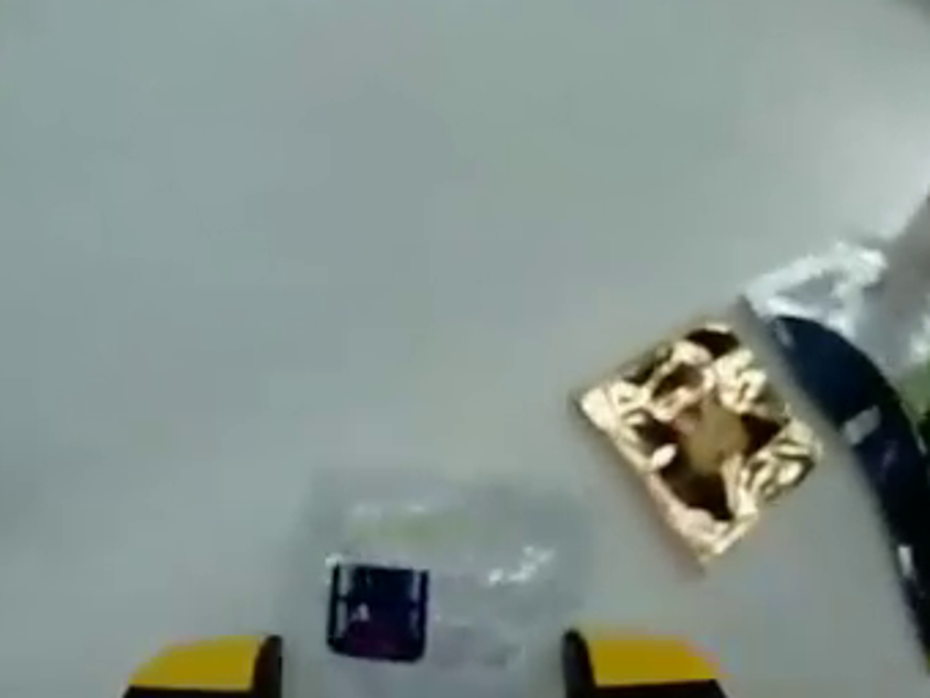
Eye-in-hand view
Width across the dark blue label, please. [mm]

23 mm

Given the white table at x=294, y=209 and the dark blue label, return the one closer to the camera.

the dark blue label

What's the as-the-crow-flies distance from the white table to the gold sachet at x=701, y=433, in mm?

157 mm

